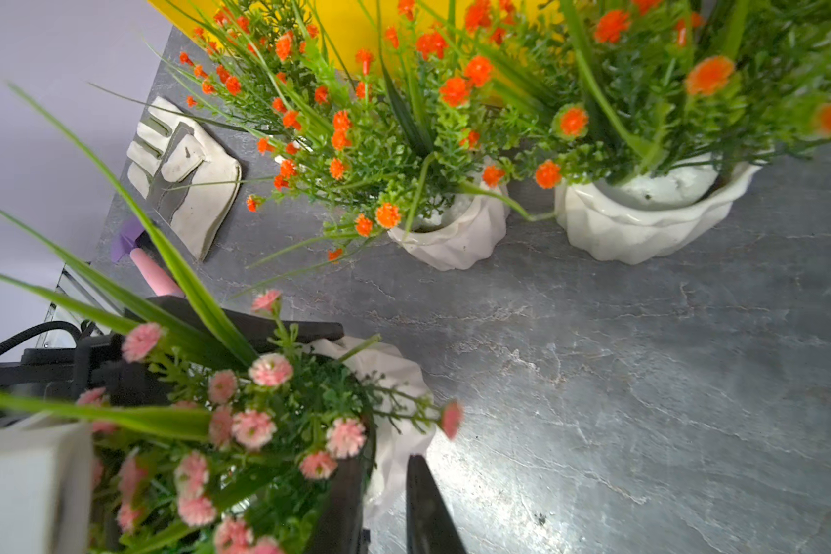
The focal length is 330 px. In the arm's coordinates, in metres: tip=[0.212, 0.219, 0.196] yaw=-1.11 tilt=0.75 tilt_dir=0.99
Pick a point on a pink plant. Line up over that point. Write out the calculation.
Pink plant: pixel (254, 427)
Going straight down, the gripper lands at: (482, 398)
Gap right in the image: about -0.030 m
Gap up in the image: about 0.014 m, ignoring height (the point only appears below the landing spot because of the viewpoint)
Image right, in the arm's axes = (cos(yaw), sin(yaw)) = (cos(-1.11), sin(-1.11)) = (0.445, -0.896)
Image up, in the arm's axes = (-sin(yaw), cos(yaw)) = (0.896, 0.445)
Move = gap right * image right + gap up * image up = -0.030 * (0.445, -0.896) + 0.014 * (0.896, 0.445) = (-0.001, 0.033) m
Goal = tip + move = (0.212, 0.219) + (-0.001, 0.033) = (0.211, 0.252) m
Distance to move = sqrt((-0.001)^2 + 0.033^2) = 0.033 m
Lined up before the move (within 0.02 m)? 0.033 >= 0.02, so no
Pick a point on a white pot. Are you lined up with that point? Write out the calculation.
White pot: pixel (623, 233)
Going straight down, the gripper lands at: (482, 398)
Gap right in the image: about 0.087 m
Gap up in the image: about 0.094 m
Image right, in the arm's axes = (cos(yaw), sin(yaw)) = (cos(-1.11), sin(-1.11)) = (0.445, -0.896)
Image up, in the arm's axes = (-sin(yaw), cos(yaw)) = (0.896, 0.445)
Move = gap right * image right + gap up * image up = 0.087 * (0.445, -0.896) + 0.094 * (0.896, 0.445) = (0.123, -0.036) m
Goal = tip + move = (0.212, 0.219) + (0.123, -0.036) = (0.335, 0.183) m
Distance to move = sqrt(0.123^2 + (-0.036)^2) = 0.128 m
Lined up (within 0.02 m)? 0.128 >= 0.02, so no
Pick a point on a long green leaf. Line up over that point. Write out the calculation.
Long green leaf: pixel (201, 349)
Going straight down, the gripper lands at: (482, 398)
Gap right in the image: about -0.060 m
Gap up in the image: about 0.033 m
Image right, in the arm's axes = (cos(yaw), sin(yaw)) = (cos(-1.11), sin(-1.11)) = (0.445, -0.896)
Image up, in the arm's axes = (-sin(yaw), cos(yaw)) = (0.896, 0.445)
Move = gap right * image right + gap up * image up = -0.060 * (0.445, -0.896) + 0.033 * (0.896, 0.445) = (0.003, 0.068) m
Goal = tip + move = (0.212, 0.219) + (0.003, 0.068) = (0.215, 0.287) m
Distance to move = sqrt(0.003^2 + 0.068^2) = 0.068 m
Lined up before the move (within 0.02 m)? 0.068 >= 0.02, so no
